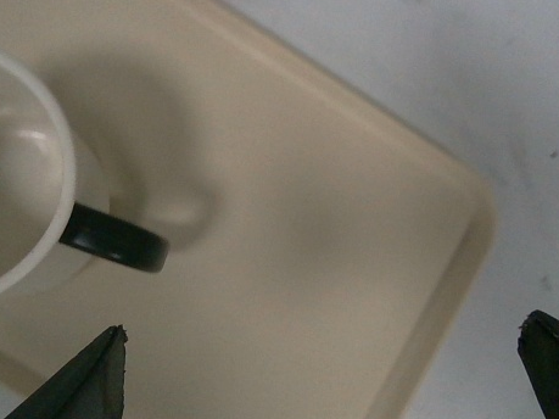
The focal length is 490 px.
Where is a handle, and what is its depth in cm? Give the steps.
Location: (98, 233)
Edge pixels: (108, 260), (122, 221)
Apparent size = √((122 - 108)² + (260 - 221)²) = 41 px
Physical size ≈ 1.6 cm
Depth = focal length × physical size / apparent size = 490 × 1.6 / 41 = 19.1 cm
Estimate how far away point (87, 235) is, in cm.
18.0
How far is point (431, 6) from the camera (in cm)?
29.2
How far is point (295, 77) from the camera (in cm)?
27.4
